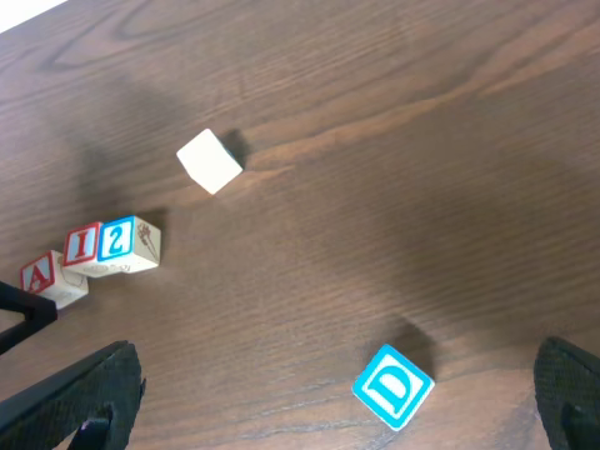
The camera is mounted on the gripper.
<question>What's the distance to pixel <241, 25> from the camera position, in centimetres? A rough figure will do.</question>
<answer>38</answer>
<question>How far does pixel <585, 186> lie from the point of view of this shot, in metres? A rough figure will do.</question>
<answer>0.23</answer>
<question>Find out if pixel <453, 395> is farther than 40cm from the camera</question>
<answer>No</answer>
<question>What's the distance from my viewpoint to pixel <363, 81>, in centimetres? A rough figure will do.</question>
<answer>31</answer>
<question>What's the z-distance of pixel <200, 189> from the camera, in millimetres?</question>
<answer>324</answer>
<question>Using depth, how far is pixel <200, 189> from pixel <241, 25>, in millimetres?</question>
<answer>170</answer>
